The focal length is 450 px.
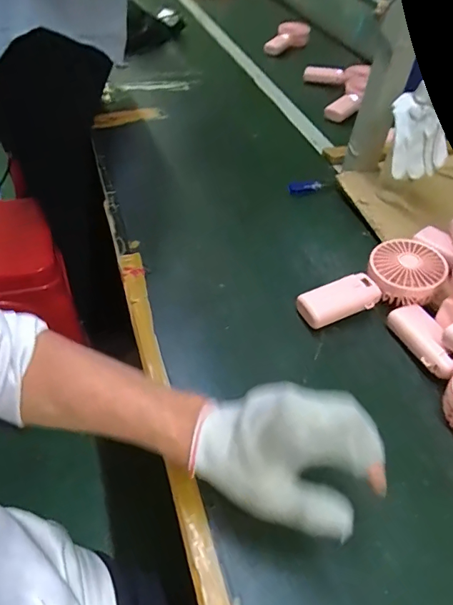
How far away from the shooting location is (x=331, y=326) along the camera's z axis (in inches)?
19.91

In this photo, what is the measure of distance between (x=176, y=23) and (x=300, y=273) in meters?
0.874

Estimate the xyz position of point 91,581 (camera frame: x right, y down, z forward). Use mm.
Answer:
(-124, 256, 409)

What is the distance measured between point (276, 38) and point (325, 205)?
0.684 meters

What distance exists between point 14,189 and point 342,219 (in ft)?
3.034

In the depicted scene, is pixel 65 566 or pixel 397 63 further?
pixel 397 63

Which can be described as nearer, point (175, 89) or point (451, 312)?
point (451, 312)

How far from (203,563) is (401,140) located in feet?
1.708

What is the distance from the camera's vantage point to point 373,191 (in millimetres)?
685

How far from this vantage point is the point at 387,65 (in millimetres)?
602

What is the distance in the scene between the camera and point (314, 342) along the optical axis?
0.494 meters

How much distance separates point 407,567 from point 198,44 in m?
1.113

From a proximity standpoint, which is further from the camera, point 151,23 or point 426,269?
point 151,23

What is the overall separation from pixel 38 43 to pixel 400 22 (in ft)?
1.633

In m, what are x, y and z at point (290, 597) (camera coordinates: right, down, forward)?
(0.047, 0.217, 0.327)

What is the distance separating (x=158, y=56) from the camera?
3.452ft

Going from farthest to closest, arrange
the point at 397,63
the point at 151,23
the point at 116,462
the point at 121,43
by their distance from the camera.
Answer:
the point at 151,23 → the point at 121,43 → the point at 116,462 → the point at 397,63

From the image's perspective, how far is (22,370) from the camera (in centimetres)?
33.8

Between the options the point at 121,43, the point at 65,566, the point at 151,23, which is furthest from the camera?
the point at 151,23

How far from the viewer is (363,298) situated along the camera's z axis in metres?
0.503

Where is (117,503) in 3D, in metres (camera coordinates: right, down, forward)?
(-0.165, 0.305, 0.676)

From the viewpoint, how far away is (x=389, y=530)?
36.1 cm

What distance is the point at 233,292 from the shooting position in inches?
21.29
